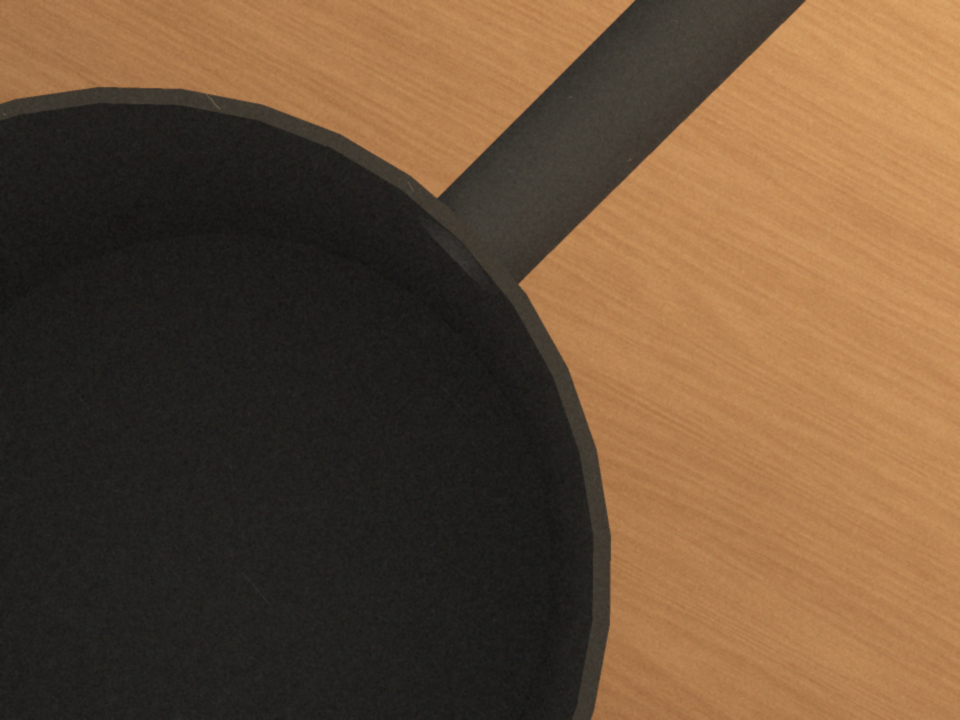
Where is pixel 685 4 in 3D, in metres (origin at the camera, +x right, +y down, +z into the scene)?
(0.036, -0.061, 0.242)

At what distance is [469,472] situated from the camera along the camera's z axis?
1.088ft

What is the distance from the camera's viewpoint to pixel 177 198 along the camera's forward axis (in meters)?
0.31

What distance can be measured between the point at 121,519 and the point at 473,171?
0.14m

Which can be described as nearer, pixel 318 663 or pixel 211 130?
pixel 211 130

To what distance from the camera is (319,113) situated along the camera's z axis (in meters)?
0.35

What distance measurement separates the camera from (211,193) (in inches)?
12.00

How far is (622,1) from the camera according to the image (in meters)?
0.35

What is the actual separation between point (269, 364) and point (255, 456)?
0.02 m

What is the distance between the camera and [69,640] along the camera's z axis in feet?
1.07

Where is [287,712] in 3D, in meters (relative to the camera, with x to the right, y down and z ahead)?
(-0.044, 0.081, 0.324)

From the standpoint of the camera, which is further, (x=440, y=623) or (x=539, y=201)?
(x=440, y=623)

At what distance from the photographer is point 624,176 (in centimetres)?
25.3

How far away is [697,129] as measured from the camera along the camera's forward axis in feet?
1.14

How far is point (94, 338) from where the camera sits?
1.101ft

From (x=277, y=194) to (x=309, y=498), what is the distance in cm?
7.5

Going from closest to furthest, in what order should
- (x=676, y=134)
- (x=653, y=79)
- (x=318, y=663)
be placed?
(x=653, y=79) → (x=318, y=663) → (x=676, y=134)

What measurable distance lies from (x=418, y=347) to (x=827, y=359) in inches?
3.90

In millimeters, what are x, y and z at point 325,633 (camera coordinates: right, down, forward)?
(-36, 64, 326)

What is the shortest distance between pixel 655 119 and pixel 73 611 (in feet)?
0.59

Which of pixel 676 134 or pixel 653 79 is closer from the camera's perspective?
pixel 653 79

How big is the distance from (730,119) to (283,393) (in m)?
0.13

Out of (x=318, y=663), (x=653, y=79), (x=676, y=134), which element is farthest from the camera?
(x=676, y=134)
